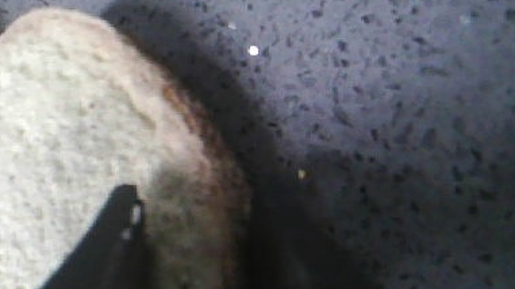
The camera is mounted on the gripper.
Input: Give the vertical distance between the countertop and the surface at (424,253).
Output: 0.000 m
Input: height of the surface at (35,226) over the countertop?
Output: 0.038 m
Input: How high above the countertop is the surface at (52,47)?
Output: 0.035 m
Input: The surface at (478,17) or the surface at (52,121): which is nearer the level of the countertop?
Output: the surface at (478,17)
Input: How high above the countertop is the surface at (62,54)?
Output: 0.036 m
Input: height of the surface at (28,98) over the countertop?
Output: 0.036 m
